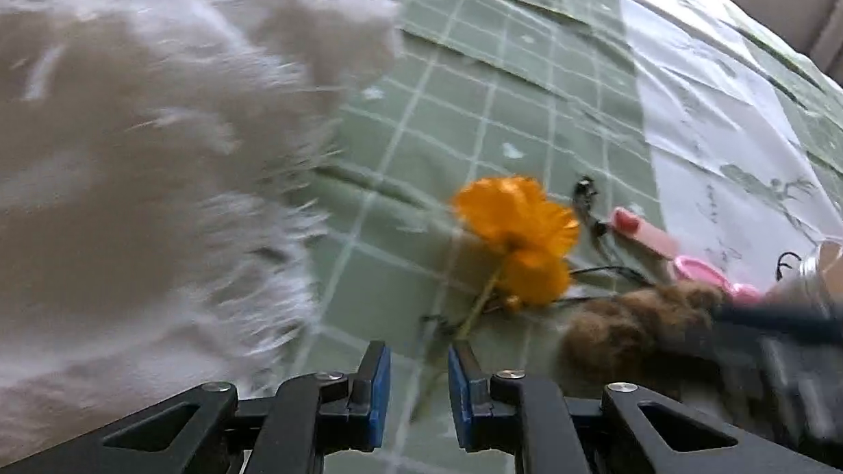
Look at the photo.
Input: Which vertical edge of the picture, left or right, is nearest to the pink-tipped strip?
Output: right
Input: Which side of the pink-tipped strip would you tap to send it away from the middle of the picture, left or right?
Output: left
